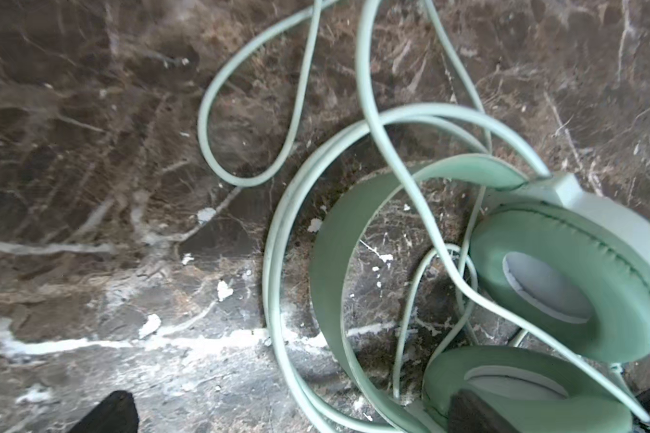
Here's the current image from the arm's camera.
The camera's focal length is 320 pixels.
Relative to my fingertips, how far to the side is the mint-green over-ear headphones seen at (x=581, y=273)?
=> 5.9 in to the right
